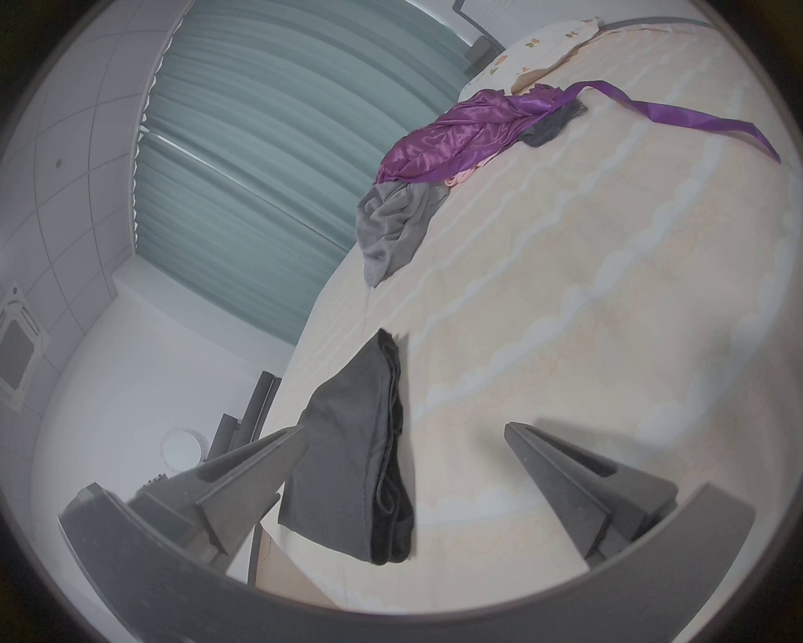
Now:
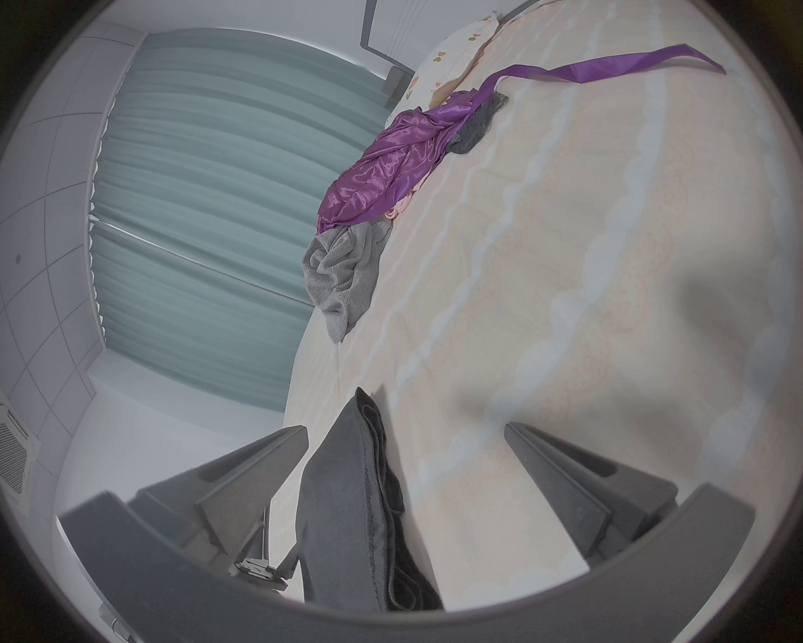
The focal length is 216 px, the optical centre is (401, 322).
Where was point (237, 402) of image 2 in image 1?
[253, 326]
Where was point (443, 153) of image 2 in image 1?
[514, 139]
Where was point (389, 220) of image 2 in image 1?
[447, 187]
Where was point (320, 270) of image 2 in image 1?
[374, 217]
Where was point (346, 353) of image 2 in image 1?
[379, 297]
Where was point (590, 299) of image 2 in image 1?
[594, 295]
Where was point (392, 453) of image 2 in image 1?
[403, 385]
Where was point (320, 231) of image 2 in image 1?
[380, 181]
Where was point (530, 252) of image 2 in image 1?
[562, 249]
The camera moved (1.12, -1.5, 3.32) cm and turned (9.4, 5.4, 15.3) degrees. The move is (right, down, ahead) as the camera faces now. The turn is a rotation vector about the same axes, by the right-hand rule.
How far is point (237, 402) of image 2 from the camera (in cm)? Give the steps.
In image 1: (253, 326)
Lens distortion: too large to triangulate
Depth: about 210.2 cm
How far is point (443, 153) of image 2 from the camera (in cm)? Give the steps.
In image 1: (514, 139)
Lens distortion: too large to triangulate
Depth: about 26.0 cm
